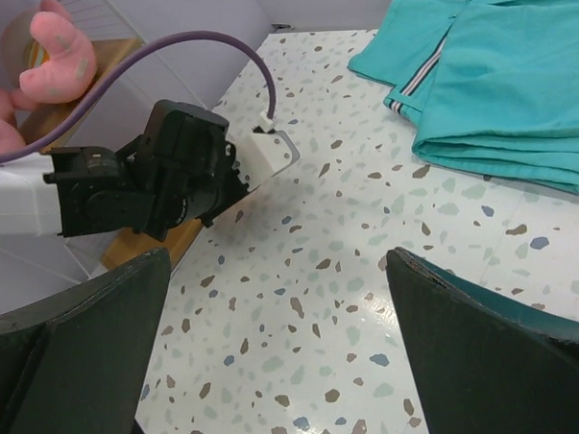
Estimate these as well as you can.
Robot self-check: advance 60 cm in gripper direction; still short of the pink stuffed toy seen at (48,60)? No
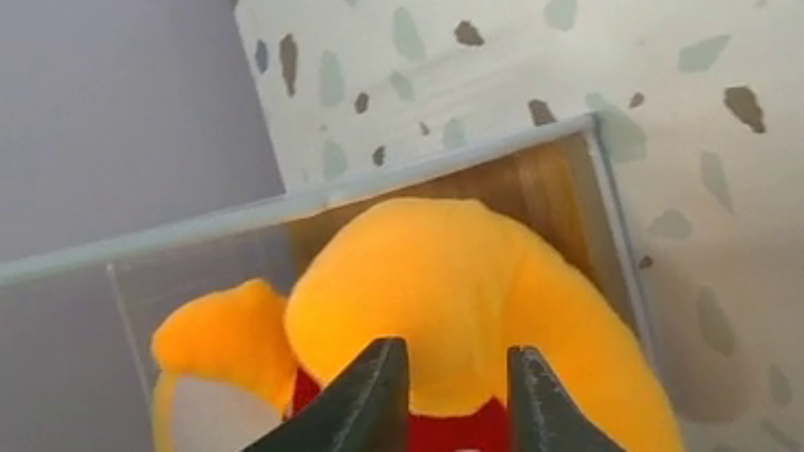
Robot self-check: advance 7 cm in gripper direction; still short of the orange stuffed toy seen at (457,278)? No
